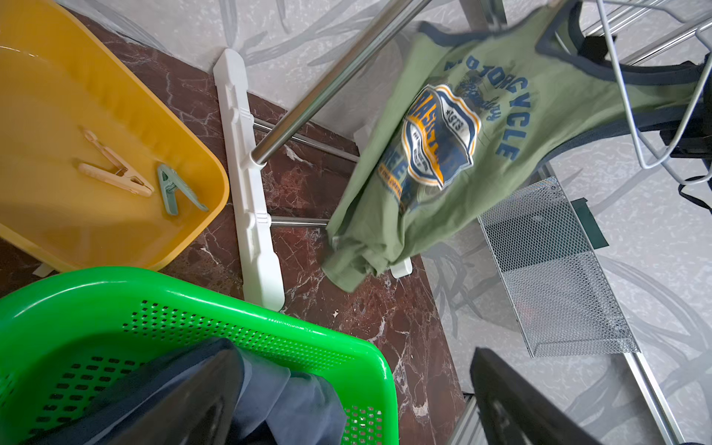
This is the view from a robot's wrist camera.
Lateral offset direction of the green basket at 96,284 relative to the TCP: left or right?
left
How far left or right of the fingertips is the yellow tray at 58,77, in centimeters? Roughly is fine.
left: 30
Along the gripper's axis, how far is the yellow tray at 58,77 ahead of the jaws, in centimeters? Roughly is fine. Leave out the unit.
23
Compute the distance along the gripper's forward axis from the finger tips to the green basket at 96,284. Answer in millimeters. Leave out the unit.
66
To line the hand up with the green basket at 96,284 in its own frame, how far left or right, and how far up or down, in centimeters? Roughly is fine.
left: 17, down: 2
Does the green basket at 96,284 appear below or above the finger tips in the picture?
above
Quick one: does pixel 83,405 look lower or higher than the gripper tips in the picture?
lower
